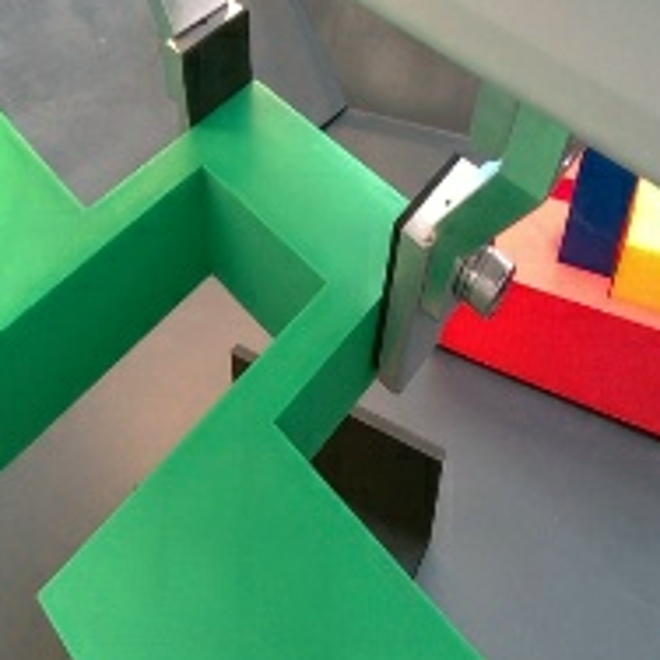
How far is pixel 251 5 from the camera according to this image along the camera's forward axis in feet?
2.013

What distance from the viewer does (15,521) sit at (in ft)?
0.924

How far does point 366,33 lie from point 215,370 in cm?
40.7

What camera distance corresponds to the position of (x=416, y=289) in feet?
0.410

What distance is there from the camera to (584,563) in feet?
0.918

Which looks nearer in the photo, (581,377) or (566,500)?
(566,500)

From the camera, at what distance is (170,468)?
0.106 metres

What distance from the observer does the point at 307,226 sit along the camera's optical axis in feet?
0.469

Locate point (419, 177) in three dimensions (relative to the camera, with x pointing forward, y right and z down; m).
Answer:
(0.561, 0.087, -0.113)

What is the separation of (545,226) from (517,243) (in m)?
0.031

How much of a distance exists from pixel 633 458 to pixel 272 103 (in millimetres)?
271

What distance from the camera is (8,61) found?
1.328ft

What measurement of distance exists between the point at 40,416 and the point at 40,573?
0.160 m

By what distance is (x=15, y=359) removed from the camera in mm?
125

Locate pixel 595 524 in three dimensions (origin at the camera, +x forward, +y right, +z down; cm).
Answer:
(29.6, 13.8, 7.7)

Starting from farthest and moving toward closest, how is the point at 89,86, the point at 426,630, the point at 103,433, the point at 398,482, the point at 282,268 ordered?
the point at 89,86, the point at 103,433, the point at 398,482, the point at 282,268, the point at 426,630

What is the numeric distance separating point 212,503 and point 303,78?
58.3cm

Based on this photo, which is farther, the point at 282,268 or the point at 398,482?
the point at 398,482

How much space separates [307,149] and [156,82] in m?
0.391

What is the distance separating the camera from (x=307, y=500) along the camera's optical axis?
10.7 cm

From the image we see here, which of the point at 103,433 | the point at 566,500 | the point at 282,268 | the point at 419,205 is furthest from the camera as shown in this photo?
the point at 103,433

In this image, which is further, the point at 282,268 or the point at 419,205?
the point at 282,268

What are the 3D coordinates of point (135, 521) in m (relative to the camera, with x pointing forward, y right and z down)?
(0.100, -0.037, 0.027)
